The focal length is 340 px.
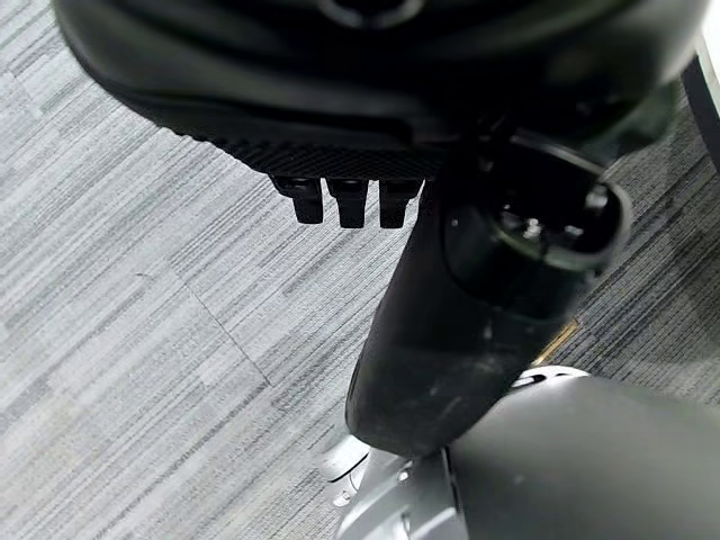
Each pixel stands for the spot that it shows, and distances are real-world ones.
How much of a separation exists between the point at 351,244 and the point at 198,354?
34.6cm

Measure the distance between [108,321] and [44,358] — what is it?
0.14 m

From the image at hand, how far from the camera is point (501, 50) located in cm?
4.0

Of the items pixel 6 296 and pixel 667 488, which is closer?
pixel 667 488

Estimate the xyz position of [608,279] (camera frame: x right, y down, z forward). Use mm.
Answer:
(418, -9, 618)

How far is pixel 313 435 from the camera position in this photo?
599 millimetres

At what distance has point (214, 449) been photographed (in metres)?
0.60

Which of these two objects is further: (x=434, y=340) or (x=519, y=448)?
(x=519, y=448)

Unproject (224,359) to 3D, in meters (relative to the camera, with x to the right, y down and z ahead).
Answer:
(-0.278, 0.136, 0.622)

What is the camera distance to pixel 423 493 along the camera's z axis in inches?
4.15

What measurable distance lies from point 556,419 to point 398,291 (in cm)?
10.7

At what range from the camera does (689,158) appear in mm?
638

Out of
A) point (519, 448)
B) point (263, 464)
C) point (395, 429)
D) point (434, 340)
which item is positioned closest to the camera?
point (434, 340)

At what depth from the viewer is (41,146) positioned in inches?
27.36

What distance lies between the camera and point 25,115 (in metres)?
0.71

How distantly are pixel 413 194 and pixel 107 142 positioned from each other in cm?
84.4

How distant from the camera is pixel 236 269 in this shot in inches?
25.32

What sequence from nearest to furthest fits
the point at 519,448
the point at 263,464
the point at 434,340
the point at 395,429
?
the point at 434,340 → the point at 395,429 → the point at 519,448 → the point at 263,464

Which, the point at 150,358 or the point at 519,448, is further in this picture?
the point at 150,358

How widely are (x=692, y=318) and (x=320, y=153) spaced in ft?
2.58

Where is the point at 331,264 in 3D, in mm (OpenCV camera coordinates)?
(-85, -37, 638)

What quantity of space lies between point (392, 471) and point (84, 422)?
742 millimetres

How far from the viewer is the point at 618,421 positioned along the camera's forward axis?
0.14 meters
